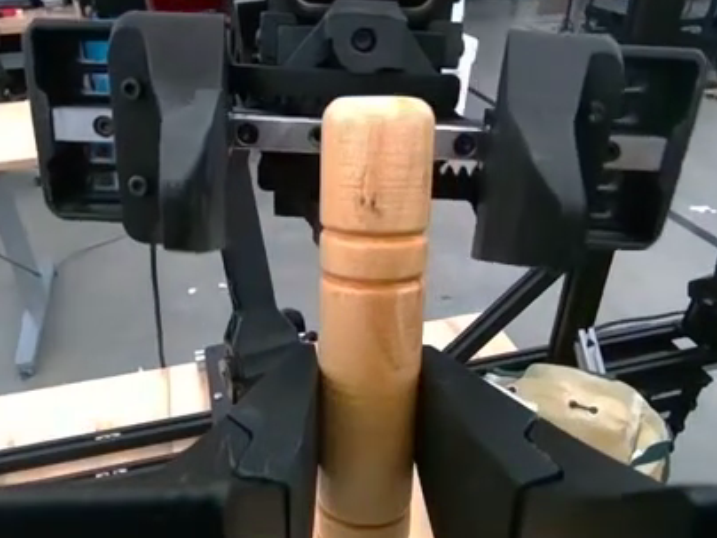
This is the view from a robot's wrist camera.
How much more remote from the camera is the spot at pixel (91, 235) than the spot at pixel (91, 98), in centimetres? Answer: 263.9
How much more remote from the camera is the spot at pixel (620, 272) than the rake handle seen at (375, 308), in centimetres? Answer: 249.3
What's the straight distance from the rake handle seen at (375, 308) over to the spot at pixel (382, 240), in centimetres? Answer: 1.0
So how far away from us is the spot at pixel (354, 512) in this picture, in centimetres? Answer: 9.4
How far into the scene is the spot at pixel (213, 471), counting from the camera, in centimetres? Answer: 6.1
How far back from the lens is the spot at pixel (382, 240), in centimetres? Answer: 8.5
Estimate the distance from the camera to the spot at pixel (210, 210). Report lengths in centimetres. Answer: 9.8
distance from the spot at pixel (91, 235) to the spot at pixel (354, 512), in centimetres? Answer: 303.0
